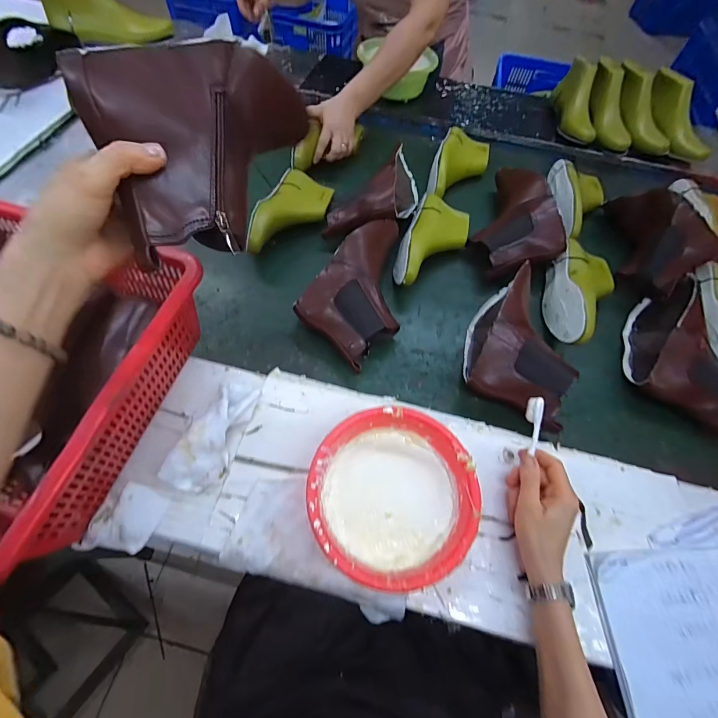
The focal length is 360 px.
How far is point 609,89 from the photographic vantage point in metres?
0.859

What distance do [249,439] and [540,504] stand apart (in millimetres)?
375

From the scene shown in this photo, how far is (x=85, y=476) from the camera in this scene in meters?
0.378

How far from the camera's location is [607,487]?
49.3 cm

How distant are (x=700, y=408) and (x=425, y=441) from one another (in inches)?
18.08

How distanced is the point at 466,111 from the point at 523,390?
0.793m

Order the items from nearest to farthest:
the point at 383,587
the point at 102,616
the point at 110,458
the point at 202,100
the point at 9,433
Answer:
1. the point at 9,433
2. the point at 202,100
3. the point at 383,587
4. the point at 110,458
5. the point at 102,616

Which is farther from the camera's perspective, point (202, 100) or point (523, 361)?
point (523, 361)

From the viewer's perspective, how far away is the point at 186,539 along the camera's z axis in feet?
1.437

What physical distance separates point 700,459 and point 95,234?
823 mm

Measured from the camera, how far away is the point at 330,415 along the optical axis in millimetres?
515

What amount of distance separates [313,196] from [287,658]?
2.439ft

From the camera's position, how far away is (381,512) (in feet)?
1.439

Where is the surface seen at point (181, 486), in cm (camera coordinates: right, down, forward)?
(-21.9, 15.7, 44.5)

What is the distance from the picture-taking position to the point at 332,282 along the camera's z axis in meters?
0.577

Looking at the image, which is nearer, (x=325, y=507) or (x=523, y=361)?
(x=325, y=507)

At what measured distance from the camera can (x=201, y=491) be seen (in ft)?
1.486

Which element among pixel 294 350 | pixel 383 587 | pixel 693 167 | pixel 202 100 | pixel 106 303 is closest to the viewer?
pixel 202 100

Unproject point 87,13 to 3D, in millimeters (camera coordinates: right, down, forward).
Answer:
(-624, -795, 828)

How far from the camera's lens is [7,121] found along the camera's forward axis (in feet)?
2.476

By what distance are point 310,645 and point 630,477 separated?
0.480m

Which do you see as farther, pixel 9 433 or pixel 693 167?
pixel 693 167

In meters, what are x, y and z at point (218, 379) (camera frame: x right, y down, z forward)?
(-0.202, 0.029, 0.517)
